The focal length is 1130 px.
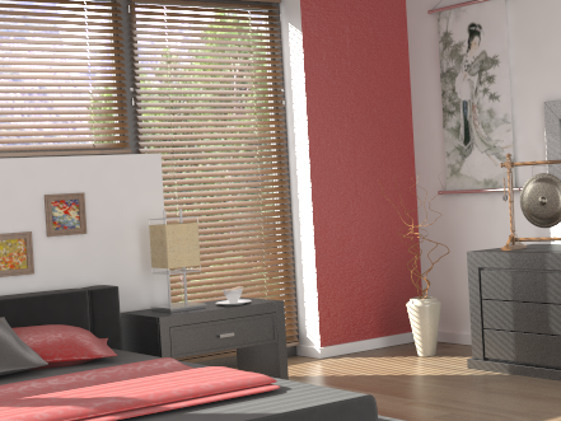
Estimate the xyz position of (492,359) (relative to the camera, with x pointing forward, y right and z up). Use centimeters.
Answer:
(569, 108, -76)

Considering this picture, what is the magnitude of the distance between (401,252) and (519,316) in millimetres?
1442

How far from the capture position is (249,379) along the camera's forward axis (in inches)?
151

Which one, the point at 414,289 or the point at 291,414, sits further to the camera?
the point at 414,289

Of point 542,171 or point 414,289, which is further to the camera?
point 414,289

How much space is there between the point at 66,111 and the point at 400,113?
2077 mm

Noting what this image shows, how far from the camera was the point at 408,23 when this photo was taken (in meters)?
6.88

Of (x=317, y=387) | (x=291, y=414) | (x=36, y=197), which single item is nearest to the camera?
(x=291, y=414)

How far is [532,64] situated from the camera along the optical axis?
6.06 metres

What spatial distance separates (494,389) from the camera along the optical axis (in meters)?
5.17

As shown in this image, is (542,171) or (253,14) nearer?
(542,171)

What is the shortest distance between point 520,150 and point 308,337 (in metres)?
1.63

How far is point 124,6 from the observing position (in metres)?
6.05

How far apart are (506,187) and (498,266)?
2.60 ft

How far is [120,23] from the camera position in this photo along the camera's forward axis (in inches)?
237

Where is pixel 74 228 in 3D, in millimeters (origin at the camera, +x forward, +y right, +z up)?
(5537, -989, -86)

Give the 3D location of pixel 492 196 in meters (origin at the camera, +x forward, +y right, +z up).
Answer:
(6.37, 1.21, 0.08)

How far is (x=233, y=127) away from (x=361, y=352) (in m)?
1.50

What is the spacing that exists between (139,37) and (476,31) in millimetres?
1891

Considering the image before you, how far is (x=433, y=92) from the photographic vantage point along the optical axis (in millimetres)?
6732

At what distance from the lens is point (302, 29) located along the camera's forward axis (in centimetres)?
644

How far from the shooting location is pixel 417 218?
22.7 feet

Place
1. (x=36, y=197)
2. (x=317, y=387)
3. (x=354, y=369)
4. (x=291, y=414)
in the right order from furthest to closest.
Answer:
(x=354, y=369) → (x=36, y=197) → (x=317, y=387) → (x=291, y=414)
